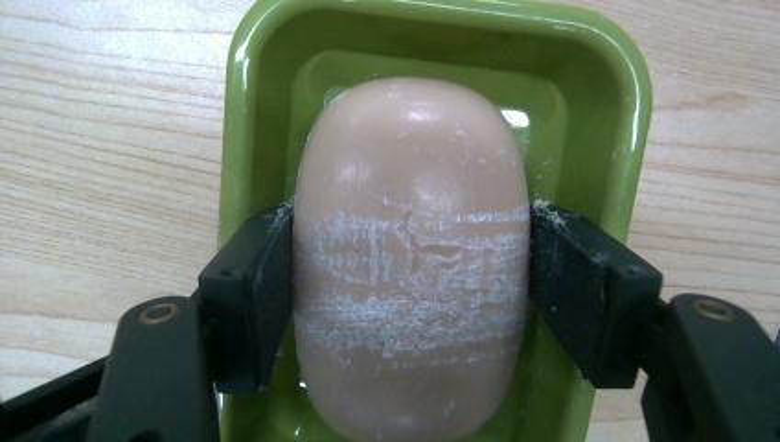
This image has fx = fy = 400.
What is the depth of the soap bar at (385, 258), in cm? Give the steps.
Real size ≈ 4.9 cm
Edges: (294, 256), (526, 262)
Size in the image = √((526 - 294)² + (262 - 256)²) = 232 px
Distance from the camera = focal length × real size / size in the image = 400 × 4.9 / 232 = 8.4 cm
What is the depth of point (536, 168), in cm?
11.0
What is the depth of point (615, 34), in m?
0.088
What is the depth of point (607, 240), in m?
0.079
